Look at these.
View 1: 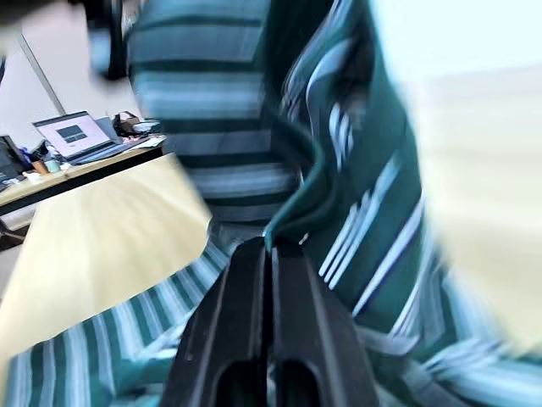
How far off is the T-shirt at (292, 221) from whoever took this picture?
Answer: 0.100 meters
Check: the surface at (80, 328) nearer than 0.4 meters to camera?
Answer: Yep
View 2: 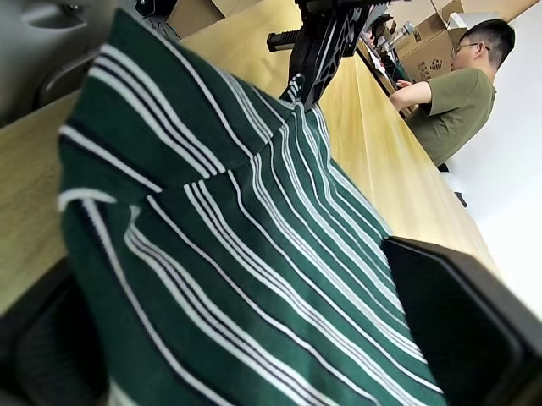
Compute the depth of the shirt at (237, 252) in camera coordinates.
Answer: 0.129 meters
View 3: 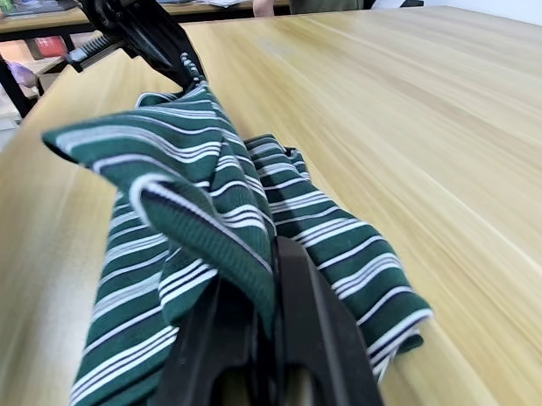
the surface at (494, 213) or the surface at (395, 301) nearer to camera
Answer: The surface at (395, 301)
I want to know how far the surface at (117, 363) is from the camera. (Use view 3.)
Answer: 0.104 meters
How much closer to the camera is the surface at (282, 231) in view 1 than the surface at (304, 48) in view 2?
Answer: 0.116 meters
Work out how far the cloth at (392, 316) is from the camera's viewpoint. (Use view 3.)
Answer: 0.107 meters
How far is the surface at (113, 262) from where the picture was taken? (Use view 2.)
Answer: 0.089 meters
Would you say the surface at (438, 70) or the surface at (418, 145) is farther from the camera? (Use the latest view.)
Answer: The surface at (438, 70)
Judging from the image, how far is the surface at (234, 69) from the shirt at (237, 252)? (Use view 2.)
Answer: 0.166 meters
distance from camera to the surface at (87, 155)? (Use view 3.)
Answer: 0.076 meters
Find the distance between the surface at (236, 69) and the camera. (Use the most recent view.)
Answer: 0.461 meters
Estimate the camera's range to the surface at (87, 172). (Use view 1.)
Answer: 1.045 meters
